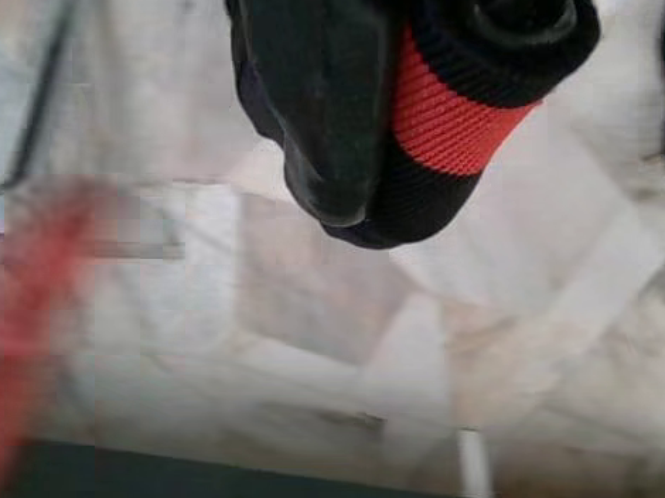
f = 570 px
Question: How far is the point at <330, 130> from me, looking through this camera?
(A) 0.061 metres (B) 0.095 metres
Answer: A

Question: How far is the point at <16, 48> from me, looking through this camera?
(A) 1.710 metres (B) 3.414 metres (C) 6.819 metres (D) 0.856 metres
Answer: D

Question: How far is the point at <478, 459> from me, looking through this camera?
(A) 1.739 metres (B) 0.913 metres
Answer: B

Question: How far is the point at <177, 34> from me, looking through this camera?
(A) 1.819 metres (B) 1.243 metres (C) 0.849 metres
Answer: C

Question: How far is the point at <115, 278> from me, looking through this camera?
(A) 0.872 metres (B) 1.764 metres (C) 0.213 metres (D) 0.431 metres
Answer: A

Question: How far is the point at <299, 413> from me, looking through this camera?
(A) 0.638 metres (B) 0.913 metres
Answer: B

